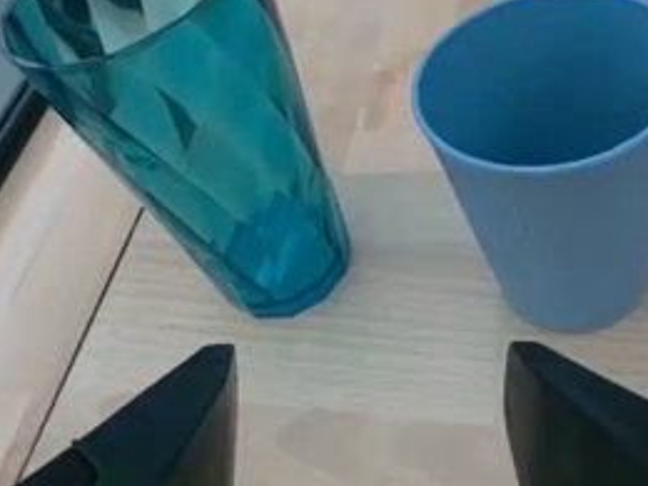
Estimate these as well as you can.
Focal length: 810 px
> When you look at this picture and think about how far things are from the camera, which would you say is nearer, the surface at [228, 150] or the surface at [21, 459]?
the surface at [228, 150]
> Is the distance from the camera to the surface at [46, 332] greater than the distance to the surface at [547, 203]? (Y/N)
Y
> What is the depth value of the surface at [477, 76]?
approx. 27.8 cm
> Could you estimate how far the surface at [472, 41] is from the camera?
approx. 27.3 cm
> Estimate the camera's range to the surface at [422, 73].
approx. 25.9 cm
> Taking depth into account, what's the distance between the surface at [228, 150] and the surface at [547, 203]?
approx. 10.6 cm
